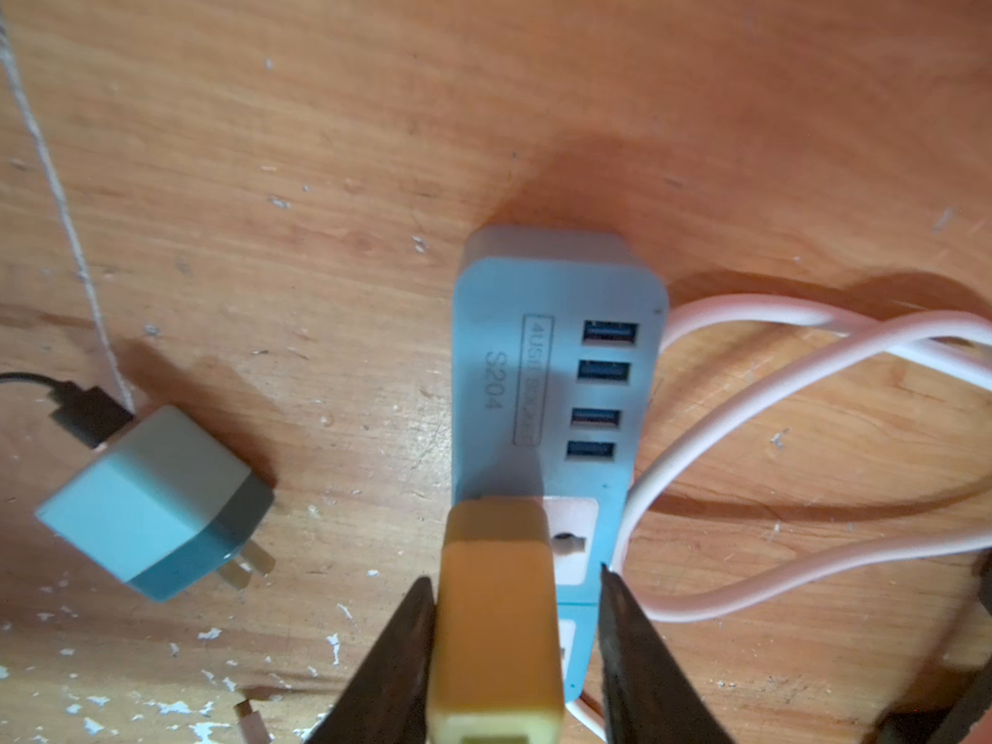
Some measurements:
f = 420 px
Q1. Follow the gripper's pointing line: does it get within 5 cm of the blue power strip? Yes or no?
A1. yes

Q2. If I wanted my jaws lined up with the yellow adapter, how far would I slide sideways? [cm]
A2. 0.5 cm to the left to line up with the yellow adapter.

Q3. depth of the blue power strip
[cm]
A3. Maybe 9.7 cm.

